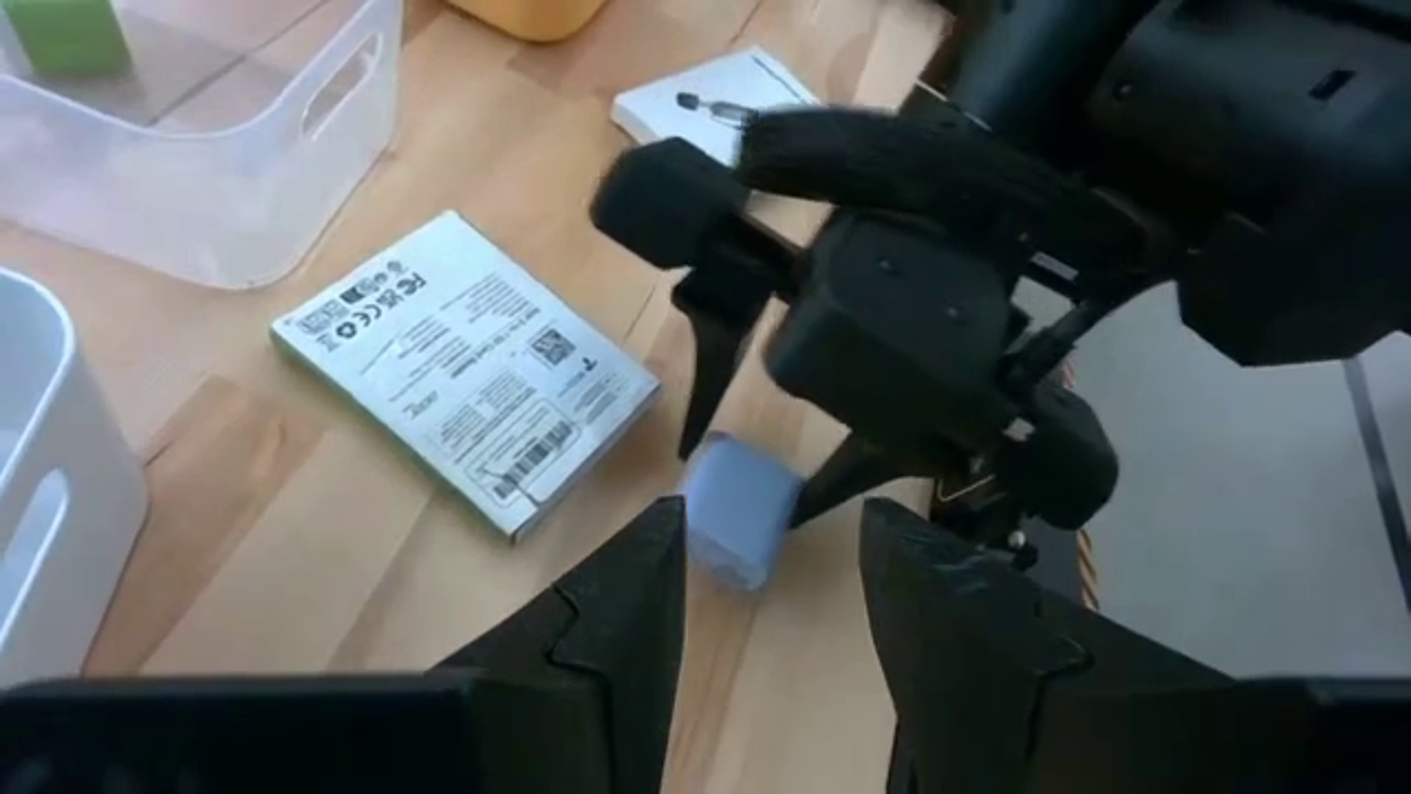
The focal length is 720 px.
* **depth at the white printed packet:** 25 centimeters
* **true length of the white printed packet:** 11 centimeters
